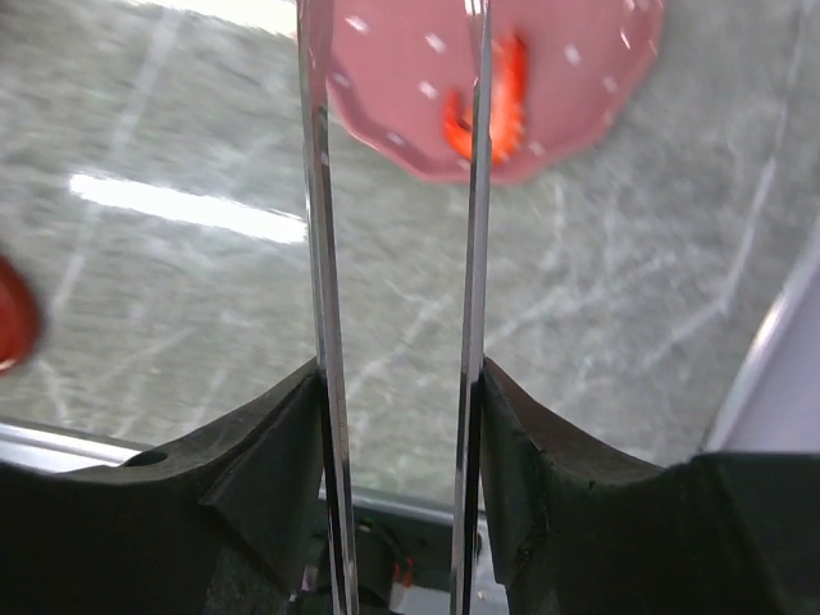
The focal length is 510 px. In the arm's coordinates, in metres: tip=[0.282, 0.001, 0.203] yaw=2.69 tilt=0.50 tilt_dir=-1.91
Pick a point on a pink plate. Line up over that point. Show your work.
Pink plate: at (402, 54)
Going straight down, the gripper lands at: (432, 224)
Error right in the image ≈ -0.017 m
Error up in the image ≈ 0.101 m
Image right, in the arm's axes = (cos(yaw), sin(yaw)) = (cos(2.69), sin(2.69)) = (-0.900, 0.436)
Image up, in the arm's axes = (-sin(yaw), cos(yaw)) = (-0.436, -0.900)
Move = error right * image right + error up * image up = -0.017 * (-0.900, 0.436) + 0.101 * (-0.436, -0.900) = (-0.029, -0.098) m
New position = tip + move = (0.282, 0.001) + (-0.029, -0.098) = (0.253, -0.097) m
Distance to move = sqrt((-0.029)^2 + (-0.098)^2) = 0.102 m
Lined up before moving (within 0.02 m)? 0.102 >= 0.02, so no
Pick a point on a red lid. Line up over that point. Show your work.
Red lid: at (27, 319)
Going straight down, the gripper lands at: (432, 224)
Error right in the image ≈ -0.294 m
Error up in the image ≈ -0.070 m
Image right, in the arm's axes = (cos(yaw), sin(yaw)) = (cos(2.69), sin(2.69)) = (-0.900, 0.436)
Image up, in the arm's axes = (-sin(yaw), cos(yaw)) = (-0.436, -0.900)
Move = error right * image right + error up * image up = -0.294 * (-0.900, 0.436) + (-0.070) * (-0.436, -0.900) = (0.295, -0.065) m
New position = tip + move = (0.282, 0.001) + (0.295, -0.065) = (0.577, -0.064) m
Distance to move = sqrt(0.295^2 + (-0.065)^2) = 0.302 m
Lined up before moving (within 0.02 m)? 0.302 >= 0.02, so no
